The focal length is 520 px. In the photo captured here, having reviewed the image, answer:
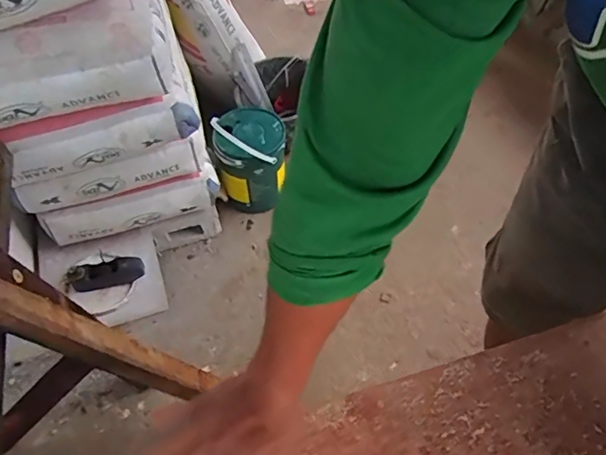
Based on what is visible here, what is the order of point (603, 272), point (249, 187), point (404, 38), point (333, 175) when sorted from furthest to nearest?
1. point (249, 187)
2. point (603, 272)
3. point (333, 175)
4. point (404, 38)

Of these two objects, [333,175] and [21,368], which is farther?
[21,368]

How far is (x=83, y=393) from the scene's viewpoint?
1070 millimetres

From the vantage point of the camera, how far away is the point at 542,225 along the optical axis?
1.911 feet

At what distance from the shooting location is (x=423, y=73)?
26.5cm

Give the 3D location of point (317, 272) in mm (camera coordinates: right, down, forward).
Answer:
(10, 32, 375)

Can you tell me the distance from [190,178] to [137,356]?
0.46m

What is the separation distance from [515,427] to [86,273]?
0.88 metres

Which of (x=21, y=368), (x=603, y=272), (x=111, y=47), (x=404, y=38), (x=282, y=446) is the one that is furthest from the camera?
(x=21, y=368)

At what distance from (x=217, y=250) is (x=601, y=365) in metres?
0.93

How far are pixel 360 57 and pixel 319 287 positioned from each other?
0.17m

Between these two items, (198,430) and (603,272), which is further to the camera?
(603,272)

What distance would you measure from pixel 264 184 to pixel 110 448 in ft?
2.25

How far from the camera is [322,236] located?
0.36m

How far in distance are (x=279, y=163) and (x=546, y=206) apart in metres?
0.79

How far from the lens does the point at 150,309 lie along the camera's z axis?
1.10 meters

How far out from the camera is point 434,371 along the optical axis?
1.778 ft

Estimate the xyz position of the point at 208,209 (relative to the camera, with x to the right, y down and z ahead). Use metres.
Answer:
(-0.225, -0.042, 1.236)

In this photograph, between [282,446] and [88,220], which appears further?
[88,220]

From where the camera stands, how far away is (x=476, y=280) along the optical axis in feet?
4.12

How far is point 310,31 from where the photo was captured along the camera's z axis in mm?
2033

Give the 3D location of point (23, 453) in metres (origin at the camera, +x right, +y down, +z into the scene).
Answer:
(-0.548, 0.443, 1.016)

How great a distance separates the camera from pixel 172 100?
94.3 centimetres
